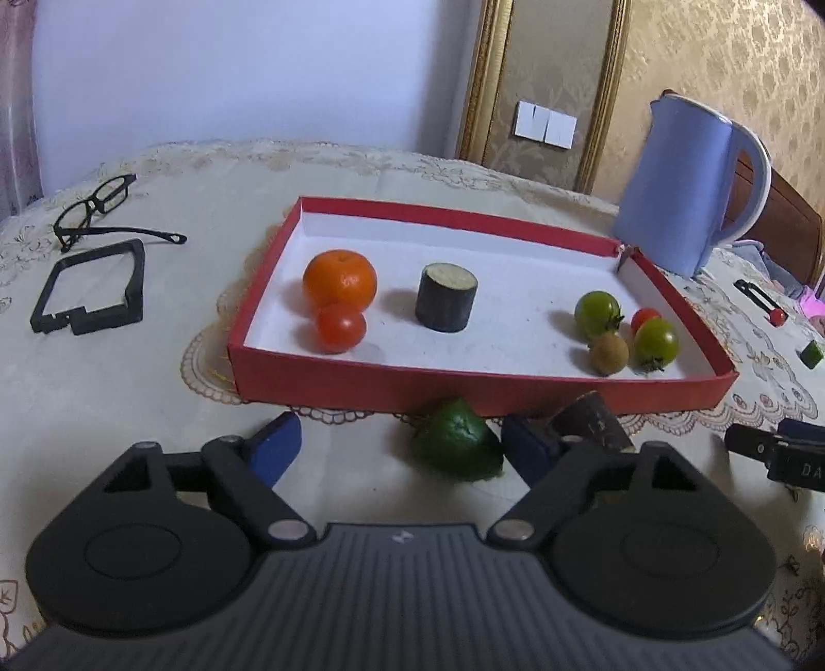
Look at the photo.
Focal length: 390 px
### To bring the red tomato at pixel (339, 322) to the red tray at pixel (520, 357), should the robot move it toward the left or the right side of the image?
right

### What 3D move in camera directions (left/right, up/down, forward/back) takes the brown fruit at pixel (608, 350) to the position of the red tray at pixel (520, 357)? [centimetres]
5.5 left, then 0.4 down, then 1.2 forward

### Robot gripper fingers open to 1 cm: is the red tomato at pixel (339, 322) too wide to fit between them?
Yes.

